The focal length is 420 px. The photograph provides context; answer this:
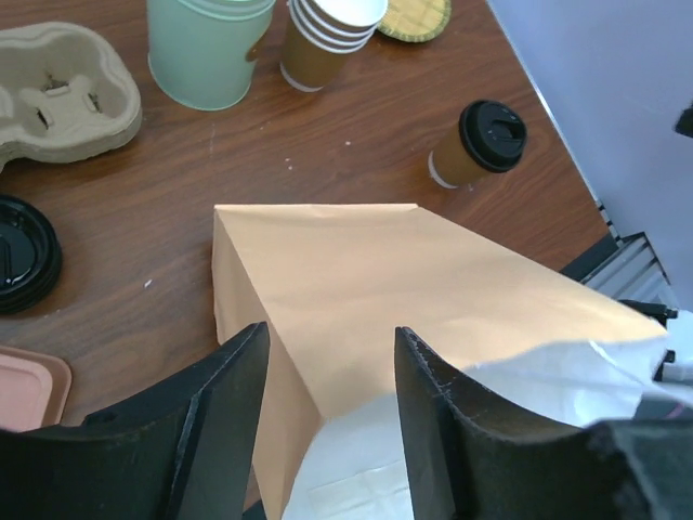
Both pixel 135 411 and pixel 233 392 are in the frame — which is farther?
pixel 233 392

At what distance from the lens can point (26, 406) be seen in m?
0.321

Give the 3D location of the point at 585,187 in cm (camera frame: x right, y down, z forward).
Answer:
(37.8, -12.3, 68.3)

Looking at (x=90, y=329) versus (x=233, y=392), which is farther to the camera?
(x=90, y=329)

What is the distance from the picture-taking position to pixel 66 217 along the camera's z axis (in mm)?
377

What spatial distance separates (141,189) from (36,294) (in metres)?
0.133

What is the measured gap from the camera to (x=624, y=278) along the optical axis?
2.192ft

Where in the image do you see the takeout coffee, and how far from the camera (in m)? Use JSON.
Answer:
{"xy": [475, 146], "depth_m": 0.470}

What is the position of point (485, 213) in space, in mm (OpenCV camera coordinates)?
(182, -68, 581)

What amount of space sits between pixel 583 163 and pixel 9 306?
815 millimetres

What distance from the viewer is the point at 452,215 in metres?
0.557

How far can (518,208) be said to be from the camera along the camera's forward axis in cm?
61.0

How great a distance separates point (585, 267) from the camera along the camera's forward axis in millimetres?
644

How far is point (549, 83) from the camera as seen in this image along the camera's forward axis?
72.5cm

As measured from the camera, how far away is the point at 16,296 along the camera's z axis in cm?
30.6

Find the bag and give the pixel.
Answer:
(412, 293)

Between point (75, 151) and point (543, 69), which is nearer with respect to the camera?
point (75, 151)

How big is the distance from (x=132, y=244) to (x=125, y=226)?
0.018 metres

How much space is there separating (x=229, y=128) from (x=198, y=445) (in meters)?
0.433
